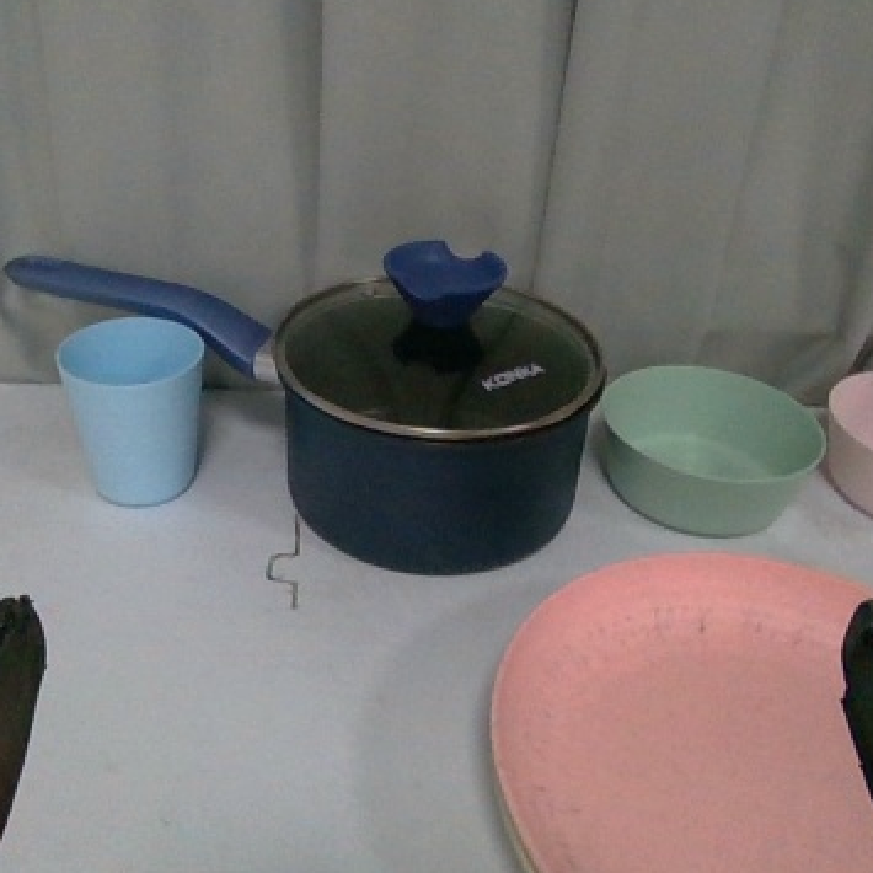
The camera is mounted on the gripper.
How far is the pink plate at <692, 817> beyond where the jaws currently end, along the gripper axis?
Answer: Around 16.2 cm
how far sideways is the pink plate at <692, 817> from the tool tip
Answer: Right: 12.6 cm
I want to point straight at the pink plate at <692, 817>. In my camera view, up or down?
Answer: Down
